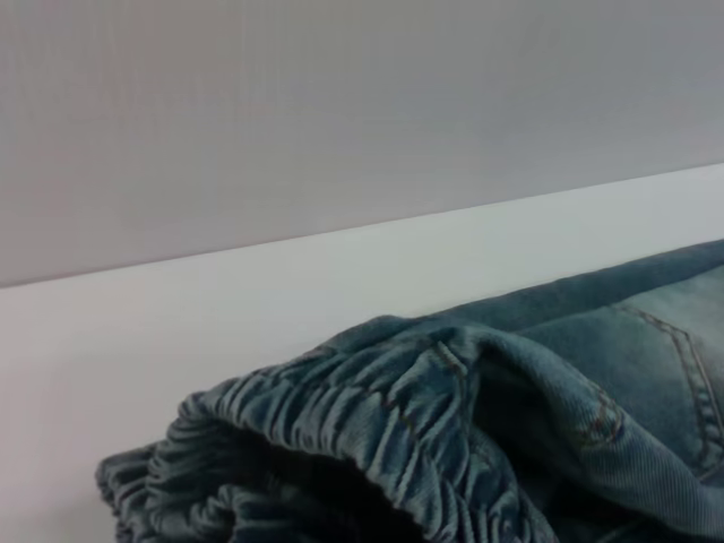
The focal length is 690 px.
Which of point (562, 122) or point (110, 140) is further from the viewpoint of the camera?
point (562, 122)

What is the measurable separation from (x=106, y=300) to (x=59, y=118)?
0.336 feet

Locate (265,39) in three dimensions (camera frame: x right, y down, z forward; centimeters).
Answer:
(-4.1, -10.8, 31.6)

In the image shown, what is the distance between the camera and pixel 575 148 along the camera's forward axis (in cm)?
43.7

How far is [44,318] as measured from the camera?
0.36 metres

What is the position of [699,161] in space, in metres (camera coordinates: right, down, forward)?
(0.242, -0.080, 0.489)

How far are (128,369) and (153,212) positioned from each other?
3.31 inches

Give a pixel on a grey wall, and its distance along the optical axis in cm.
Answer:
(341,102), 35.4 cm

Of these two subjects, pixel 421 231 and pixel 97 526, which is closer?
pixel 97 526

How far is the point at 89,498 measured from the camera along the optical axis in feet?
0.96

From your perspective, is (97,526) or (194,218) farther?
(194,218)

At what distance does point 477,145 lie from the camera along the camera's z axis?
0.41 metres

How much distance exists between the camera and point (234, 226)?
1.290ft

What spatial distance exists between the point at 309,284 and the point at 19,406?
15.5cm

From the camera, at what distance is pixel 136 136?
0.33 meters

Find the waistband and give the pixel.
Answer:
(373, 420)

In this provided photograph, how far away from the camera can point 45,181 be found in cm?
33.2

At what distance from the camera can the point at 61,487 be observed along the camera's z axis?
0.971 feet

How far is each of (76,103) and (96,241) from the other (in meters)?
0.08
